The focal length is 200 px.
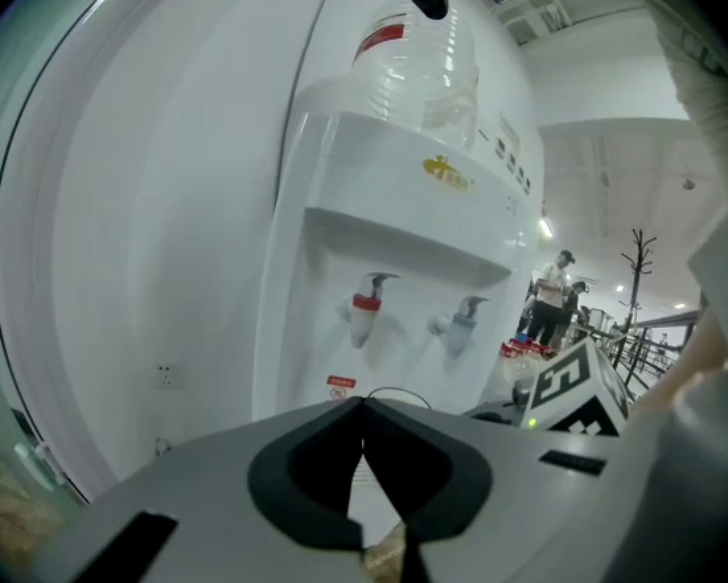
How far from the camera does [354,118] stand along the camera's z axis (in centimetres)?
15.2

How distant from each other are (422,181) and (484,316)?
0.180 meters

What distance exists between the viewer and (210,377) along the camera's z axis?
0.377m

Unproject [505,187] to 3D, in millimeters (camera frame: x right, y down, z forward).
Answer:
(167, -124, 196)

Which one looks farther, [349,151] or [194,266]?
[194,266]

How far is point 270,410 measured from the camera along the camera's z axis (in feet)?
0.632

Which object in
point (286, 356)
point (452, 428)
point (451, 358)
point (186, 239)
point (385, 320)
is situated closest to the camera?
point (452, 428)

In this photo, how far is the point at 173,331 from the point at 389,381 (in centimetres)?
45.2

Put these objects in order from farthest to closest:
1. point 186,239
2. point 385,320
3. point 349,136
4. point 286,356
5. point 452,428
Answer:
point 186,239
point 385,320
point 286,356
point 349,136
point 452,428

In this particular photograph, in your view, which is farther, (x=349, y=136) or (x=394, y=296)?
(x=394, y=296)

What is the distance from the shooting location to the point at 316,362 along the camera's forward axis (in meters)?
0.210

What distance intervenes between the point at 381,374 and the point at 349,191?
0.204m

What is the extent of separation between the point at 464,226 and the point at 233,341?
488 millimetres

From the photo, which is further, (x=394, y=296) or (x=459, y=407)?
(x=459, y=407)

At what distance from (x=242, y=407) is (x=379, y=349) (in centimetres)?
46.4

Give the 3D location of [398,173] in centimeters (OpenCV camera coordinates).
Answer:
(3.2, -10.8, 16.8)

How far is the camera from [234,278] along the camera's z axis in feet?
1.240

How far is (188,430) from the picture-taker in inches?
13.88

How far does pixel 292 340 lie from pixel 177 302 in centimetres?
34.1

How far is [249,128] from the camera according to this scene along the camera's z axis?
323 mm

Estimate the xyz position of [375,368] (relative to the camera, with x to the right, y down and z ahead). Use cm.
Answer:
(1.5, 9.2, 22.8)

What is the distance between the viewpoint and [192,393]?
0.355m

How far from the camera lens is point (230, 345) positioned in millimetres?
394
